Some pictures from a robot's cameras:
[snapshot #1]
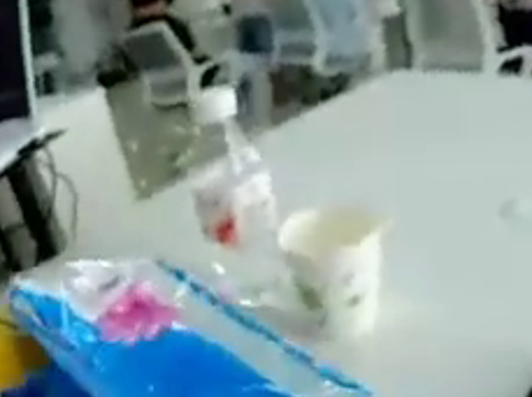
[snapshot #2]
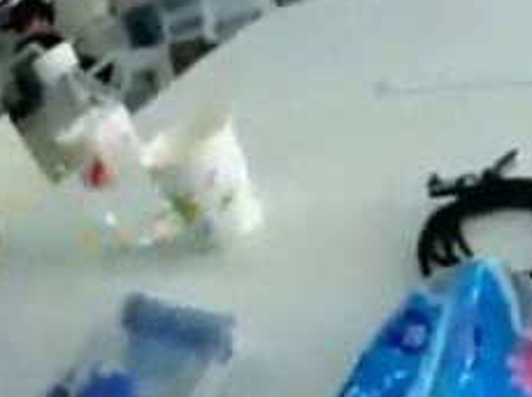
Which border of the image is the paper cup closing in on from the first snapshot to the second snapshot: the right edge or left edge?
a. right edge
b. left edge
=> b. left edge
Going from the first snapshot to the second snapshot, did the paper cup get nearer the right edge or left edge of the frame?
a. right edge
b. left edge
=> b. left edge
